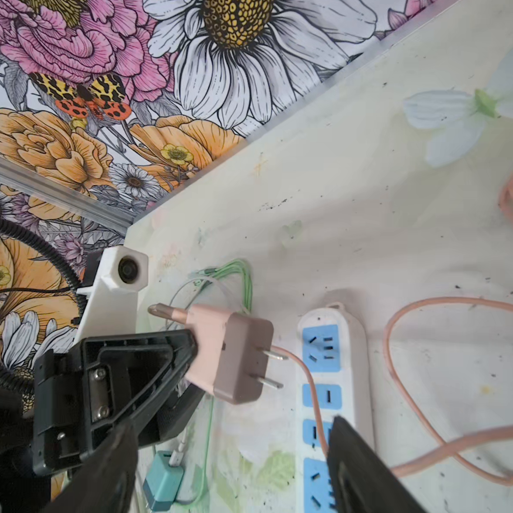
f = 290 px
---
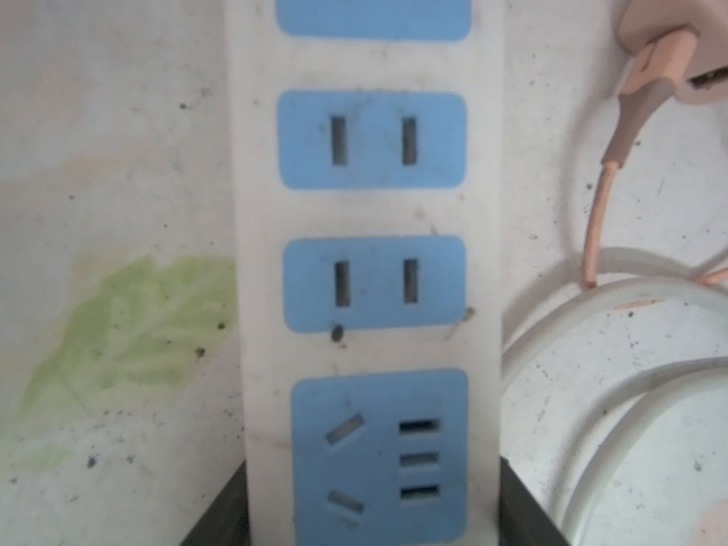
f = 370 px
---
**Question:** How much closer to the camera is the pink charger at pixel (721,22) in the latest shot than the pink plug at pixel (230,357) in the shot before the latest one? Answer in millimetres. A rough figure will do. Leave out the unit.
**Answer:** 47

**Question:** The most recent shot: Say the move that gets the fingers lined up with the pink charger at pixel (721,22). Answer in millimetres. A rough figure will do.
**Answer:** 94 to the right, 98 up

